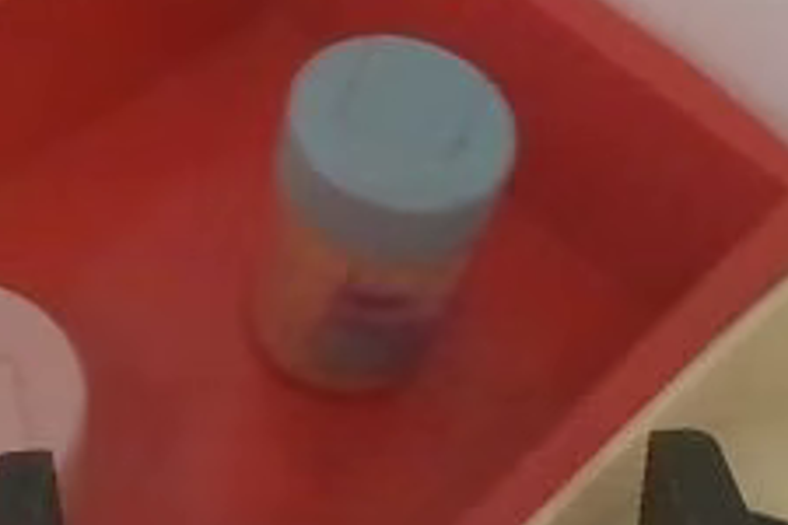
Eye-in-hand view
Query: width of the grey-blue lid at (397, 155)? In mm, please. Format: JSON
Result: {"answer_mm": 48}
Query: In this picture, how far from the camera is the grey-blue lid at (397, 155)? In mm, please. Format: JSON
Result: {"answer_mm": 289}
